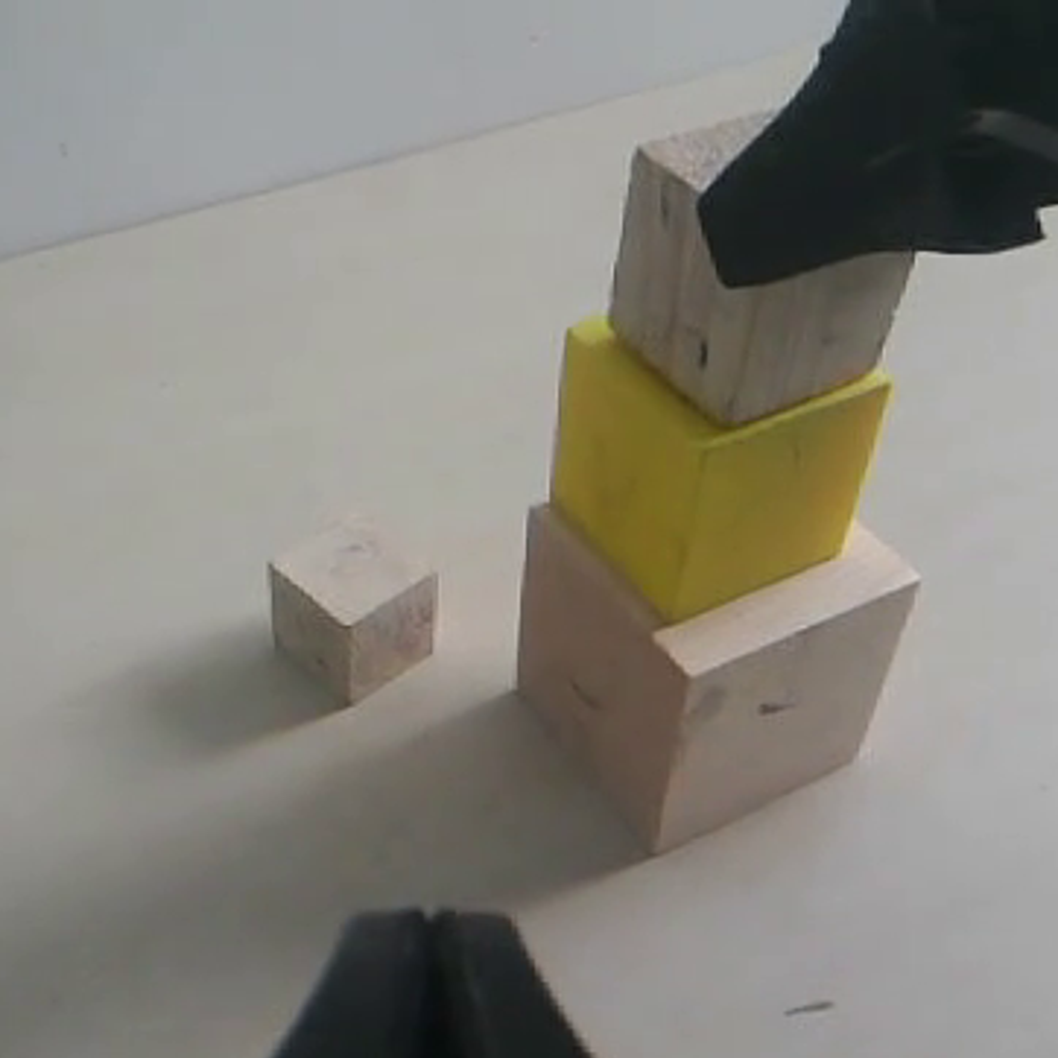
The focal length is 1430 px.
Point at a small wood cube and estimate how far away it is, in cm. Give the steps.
Pixel: (352, 600)
Edge pixels: (312, 539), (397, 675)
Apparent span = sqrt((397 - 312)**2 + (675 - 539)**2) = 160 px
Actual span ~ 5.3 cm
Distance = focal length * actual span / apparent span = 1430 * 5.3 / 160 = 47.4 cm
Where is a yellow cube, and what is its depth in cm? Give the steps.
Pixel: (702, 510)
Edge pixels: (556, 453), (854, 512)
Apparent span = sqrt((854 - 556)**2 + (512 - 453)**2) = 304 px
Actual span ~ 8.2 cm
Distance = focal length * actual span / apparent span = 1430 * 8.2 / 304 = 38.6 cm
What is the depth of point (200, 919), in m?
0.414
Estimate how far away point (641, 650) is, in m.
0.392
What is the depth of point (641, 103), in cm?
78.0
